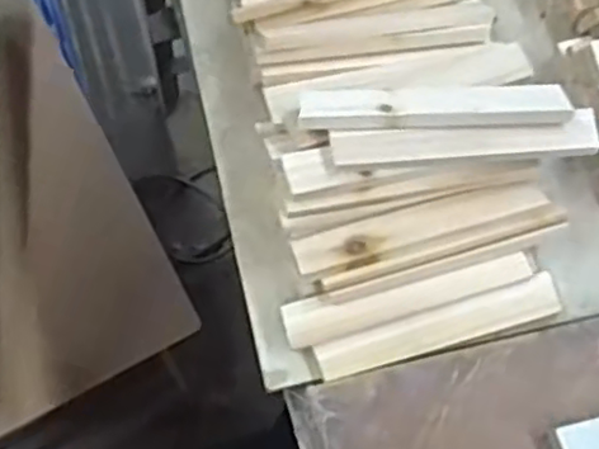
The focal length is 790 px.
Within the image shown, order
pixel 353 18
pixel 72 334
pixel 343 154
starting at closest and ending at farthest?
pixel 343 154 → pixel 353 18 → pixel 72 334

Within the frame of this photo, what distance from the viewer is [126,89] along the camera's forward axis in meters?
1.342

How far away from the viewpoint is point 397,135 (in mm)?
459

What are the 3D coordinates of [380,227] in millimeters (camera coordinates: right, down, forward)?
(48, 2, 468)

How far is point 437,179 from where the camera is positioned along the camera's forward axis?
18.47 inches

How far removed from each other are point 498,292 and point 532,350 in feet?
0.133

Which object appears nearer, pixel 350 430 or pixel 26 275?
pixel 350 430

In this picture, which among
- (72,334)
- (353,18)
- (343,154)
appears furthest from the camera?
(72,334)

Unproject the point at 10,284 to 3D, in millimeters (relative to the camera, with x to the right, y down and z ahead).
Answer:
(-286, 60, 777)

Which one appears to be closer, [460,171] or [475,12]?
[460,171]

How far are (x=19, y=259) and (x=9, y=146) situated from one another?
0.419 feet

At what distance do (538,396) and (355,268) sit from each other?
13.5 centimetres

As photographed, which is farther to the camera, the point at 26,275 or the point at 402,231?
the point at 26,275

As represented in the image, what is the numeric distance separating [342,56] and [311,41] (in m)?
0.023

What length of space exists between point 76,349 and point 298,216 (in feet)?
1.340

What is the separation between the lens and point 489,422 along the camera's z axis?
46.5 cm

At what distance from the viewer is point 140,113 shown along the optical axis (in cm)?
131.0

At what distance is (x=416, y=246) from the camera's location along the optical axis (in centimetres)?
47.0

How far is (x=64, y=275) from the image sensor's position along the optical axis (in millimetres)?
794

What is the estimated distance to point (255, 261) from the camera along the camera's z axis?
1.660 ft

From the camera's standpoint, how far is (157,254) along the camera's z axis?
81.9 centimetres

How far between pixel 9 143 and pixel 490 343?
583 mm

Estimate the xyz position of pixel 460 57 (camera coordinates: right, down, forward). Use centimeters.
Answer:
(10.2, -10.6, 50.2)
